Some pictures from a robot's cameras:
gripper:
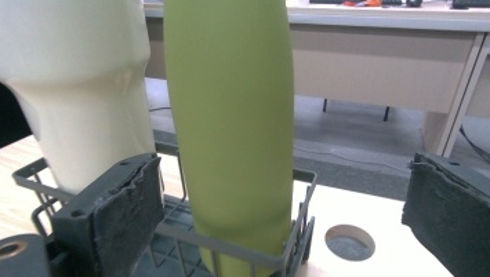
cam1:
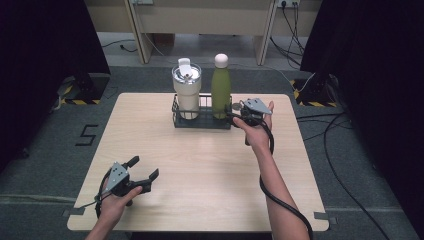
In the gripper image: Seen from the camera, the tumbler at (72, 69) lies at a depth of 17 cm.
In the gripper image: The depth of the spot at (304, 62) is 142 cm.
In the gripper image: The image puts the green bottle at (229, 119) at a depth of 14 cm.
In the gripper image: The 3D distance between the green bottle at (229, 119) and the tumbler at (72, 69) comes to 10 cm.
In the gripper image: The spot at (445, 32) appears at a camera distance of 115 cm.
